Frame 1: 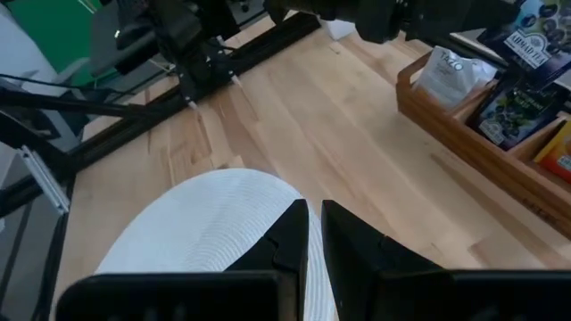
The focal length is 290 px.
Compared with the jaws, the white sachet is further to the right in the image.
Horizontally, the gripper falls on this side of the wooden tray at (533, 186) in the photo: left
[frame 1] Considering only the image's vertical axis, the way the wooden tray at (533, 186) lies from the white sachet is down.
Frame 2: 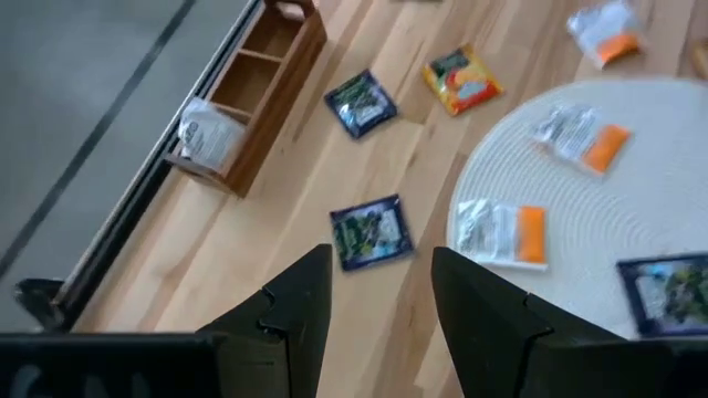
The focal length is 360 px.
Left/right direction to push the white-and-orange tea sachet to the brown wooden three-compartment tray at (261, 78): left.
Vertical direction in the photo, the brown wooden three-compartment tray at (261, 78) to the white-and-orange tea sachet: down.
